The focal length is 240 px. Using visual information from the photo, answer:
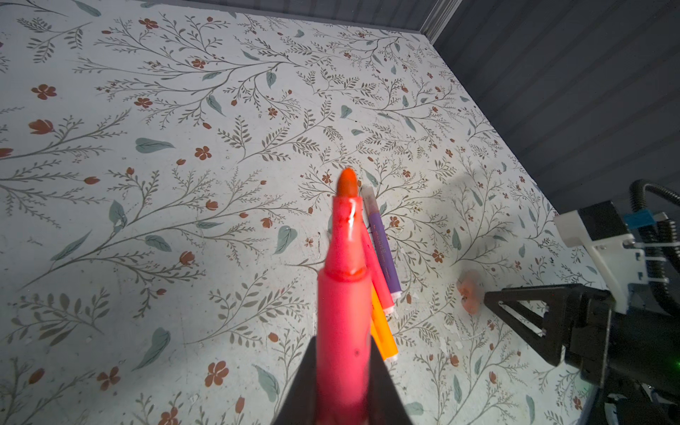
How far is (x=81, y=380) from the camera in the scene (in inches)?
6.34

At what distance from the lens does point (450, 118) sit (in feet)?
1.624

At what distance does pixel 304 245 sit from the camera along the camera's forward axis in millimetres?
261

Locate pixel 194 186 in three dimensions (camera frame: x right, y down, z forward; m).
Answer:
(-0.148, -0.025, 0.243)

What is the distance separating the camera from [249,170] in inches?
10.74

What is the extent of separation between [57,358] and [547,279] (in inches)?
23.04

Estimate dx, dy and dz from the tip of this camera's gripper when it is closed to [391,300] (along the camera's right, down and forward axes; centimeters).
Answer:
(5.6, 3.8, 16.5)

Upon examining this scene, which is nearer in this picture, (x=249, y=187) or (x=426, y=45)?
(x=249, y=187)

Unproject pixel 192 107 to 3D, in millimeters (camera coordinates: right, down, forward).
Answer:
(-173, -114, 278)

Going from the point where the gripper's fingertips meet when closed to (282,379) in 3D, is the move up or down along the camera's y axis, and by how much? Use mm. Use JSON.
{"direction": "down", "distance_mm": 82}

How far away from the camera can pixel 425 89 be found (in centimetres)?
50.7

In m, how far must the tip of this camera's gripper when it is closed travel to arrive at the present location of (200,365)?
0.156

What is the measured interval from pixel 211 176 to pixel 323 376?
0.244 m

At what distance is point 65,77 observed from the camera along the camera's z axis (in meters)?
0.238

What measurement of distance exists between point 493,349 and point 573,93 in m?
0.511

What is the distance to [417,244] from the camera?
322 millimetres

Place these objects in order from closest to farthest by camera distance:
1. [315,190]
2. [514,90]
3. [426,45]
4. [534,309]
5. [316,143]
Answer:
[315,190] → [316,143] → [534,309] → [514,90] → [426,45]

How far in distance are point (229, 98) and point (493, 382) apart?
455 mm

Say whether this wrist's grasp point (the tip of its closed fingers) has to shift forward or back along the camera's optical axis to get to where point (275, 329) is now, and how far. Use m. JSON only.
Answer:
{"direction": "forward", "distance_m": 0.123}

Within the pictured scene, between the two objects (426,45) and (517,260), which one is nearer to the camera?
(517,260)

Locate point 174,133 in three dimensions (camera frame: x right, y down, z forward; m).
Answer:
(-0.179, -0.079, 0.257)

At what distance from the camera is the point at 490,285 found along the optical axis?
0.342 metres

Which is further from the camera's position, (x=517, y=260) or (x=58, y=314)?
(x=517, y=260)

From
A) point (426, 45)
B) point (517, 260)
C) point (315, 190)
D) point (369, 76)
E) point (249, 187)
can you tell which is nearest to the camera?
point (249, 187)

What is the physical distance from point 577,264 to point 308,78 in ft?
1.900

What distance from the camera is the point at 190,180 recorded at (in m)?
0.243

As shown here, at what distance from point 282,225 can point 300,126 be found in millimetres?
143
